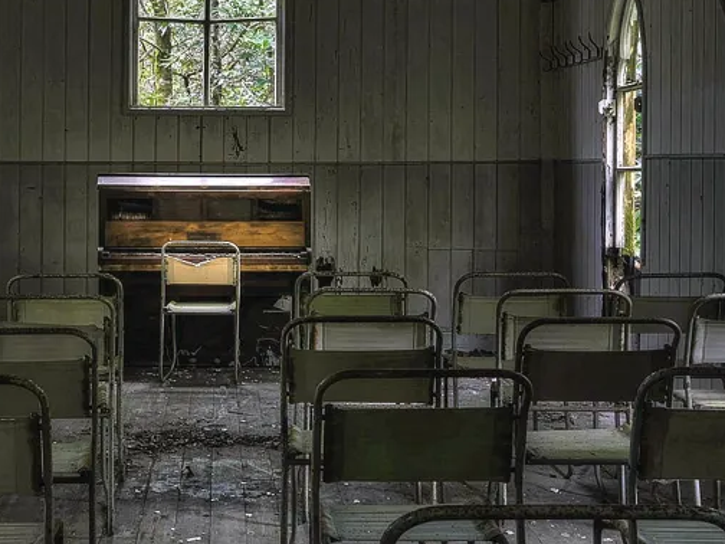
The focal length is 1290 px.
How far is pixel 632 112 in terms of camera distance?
9323 mm

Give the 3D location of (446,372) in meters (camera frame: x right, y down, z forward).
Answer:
(0.20, 0.24, 3.17)

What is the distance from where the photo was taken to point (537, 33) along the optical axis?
11.0 metres

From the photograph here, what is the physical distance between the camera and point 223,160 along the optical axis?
35.3 feet

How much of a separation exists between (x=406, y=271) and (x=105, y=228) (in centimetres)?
264

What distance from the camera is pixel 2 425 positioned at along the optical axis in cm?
290

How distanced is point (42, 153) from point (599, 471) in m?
6.42

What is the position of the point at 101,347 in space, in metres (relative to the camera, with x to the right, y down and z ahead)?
(-1.06, 0.31, 5.17)

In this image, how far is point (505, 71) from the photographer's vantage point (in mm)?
11041

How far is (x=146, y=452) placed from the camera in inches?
260

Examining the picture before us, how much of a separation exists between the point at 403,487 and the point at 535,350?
6.98 ft

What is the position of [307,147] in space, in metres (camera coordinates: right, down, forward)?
(-0.47, -1.05, 10.83)

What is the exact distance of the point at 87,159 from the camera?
35.0 ft

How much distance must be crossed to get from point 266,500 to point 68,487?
938 millimetres

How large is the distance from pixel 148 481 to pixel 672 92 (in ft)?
13.7

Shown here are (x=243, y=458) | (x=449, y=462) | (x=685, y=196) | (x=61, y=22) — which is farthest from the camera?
(x=61, y=22)

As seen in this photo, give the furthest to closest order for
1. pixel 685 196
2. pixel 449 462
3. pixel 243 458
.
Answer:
pixel 685 196 → pixel 243 458 → pixel 449 462

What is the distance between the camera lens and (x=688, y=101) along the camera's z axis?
791 cm

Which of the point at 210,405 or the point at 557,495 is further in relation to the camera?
the point at 210,405

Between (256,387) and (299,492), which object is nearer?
(299,492)

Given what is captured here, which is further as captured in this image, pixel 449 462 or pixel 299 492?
pixel 299 492

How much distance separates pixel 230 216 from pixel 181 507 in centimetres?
454

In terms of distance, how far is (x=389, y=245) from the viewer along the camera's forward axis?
1097 centimetres
